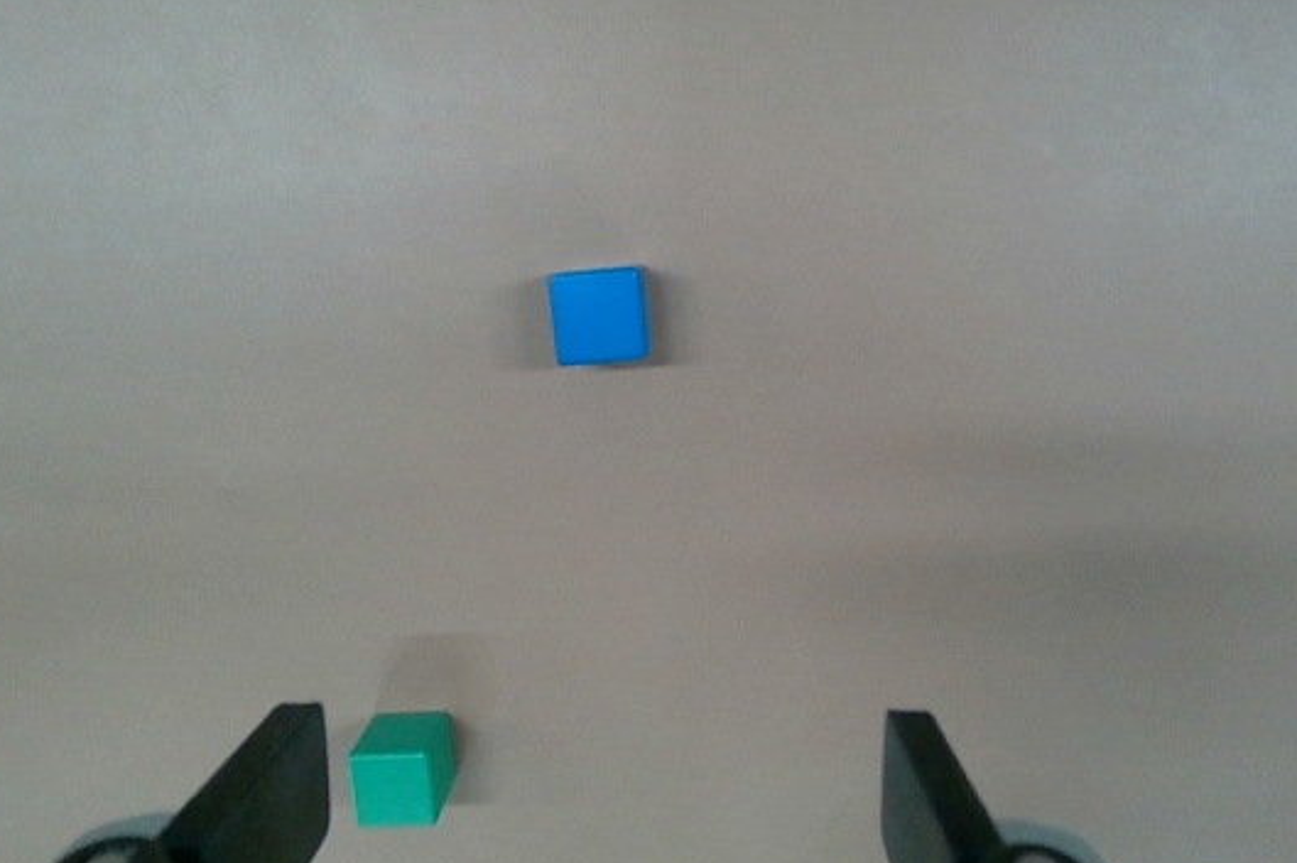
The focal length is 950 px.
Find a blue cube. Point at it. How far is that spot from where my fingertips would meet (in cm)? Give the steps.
Where the fingertips would meet: pixel (615, 734), depth ≈ 16.4 cm
Blue cube: pixel (599, 315), depth ≈ 51.6 cm
Ahead = object depth - fingertip depth = 51.6 - 16.4 = 35.2 cm
Right of the fingertips ≈ -3.2 cm
Down from the fingertips ≈ -10.0 cm
Total distance = √(ahead² + right² + down²) = √(35.2² + (-3.2)² + (-10.0)²) = 36.7 cm
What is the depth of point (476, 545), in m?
0.591
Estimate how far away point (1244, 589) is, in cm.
59.0
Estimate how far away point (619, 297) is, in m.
0.515
